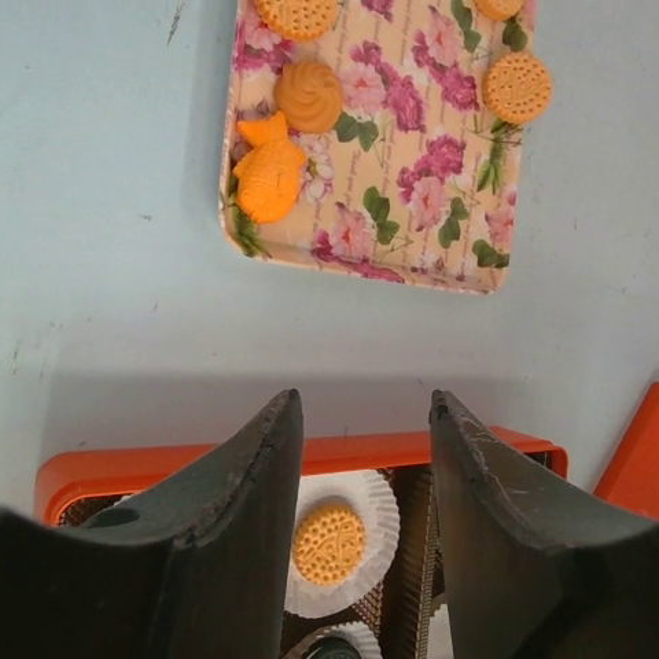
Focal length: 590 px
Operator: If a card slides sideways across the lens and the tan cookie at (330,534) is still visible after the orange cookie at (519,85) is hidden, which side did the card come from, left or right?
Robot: Right.
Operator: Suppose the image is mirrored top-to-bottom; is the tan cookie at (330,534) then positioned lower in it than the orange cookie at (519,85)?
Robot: No.
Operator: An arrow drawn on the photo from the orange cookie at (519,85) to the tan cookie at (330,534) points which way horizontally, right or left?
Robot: Left.
